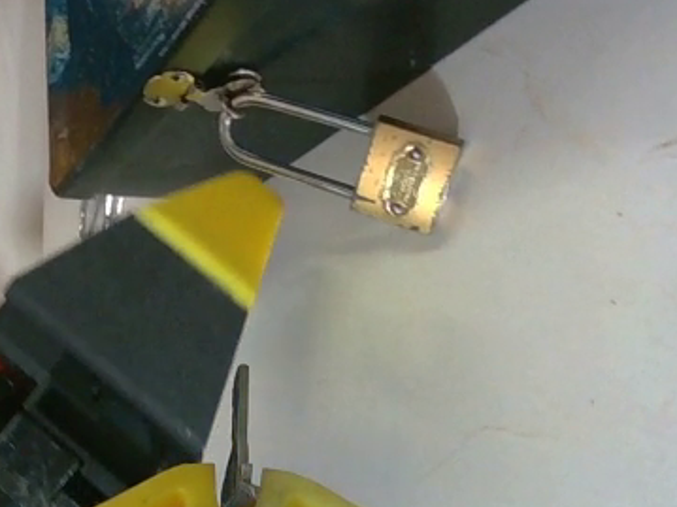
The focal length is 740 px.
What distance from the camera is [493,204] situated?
218 millimetres

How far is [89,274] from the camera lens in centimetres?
16.4

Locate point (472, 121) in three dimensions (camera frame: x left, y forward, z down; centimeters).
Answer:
(-3.9, 22.5, -3.9)

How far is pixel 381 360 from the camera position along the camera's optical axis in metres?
0.26

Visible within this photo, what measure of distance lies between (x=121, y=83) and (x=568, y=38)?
132mm

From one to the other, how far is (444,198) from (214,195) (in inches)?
3.03

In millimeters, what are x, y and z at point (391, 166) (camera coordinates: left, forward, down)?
(-15, 221, -25)

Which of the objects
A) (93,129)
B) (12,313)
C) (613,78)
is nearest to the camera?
(12,313)

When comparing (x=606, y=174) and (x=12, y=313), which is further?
(x=606, y=174)

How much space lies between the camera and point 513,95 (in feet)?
0.69

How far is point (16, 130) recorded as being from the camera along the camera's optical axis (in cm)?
72.6

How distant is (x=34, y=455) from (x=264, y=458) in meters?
0.17

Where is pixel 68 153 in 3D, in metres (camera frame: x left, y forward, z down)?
(0.107, 0.284, -0.040)

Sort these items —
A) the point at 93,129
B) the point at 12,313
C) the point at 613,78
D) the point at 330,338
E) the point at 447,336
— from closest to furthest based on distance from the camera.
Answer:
1. the point at 12,313
2. the point at 613,78
3. the point at 447,336
4. the point at 93,129
5. the point at 330,338

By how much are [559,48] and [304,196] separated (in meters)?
0.13

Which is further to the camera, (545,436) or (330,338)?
(330,338)

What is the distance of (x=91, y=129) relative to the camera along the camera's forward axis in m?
0.26

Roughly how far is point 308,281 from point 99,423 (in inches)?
5.44

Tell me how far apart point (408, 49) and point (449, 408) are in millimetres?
108

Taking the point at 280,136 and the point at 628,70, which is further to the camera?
the point at 280,136

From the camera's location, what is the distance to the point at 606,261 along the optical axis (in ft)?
0.62

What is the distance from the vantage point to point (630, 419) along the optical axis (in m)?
0.18

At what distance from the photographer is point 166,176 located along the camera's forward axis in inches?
11.65
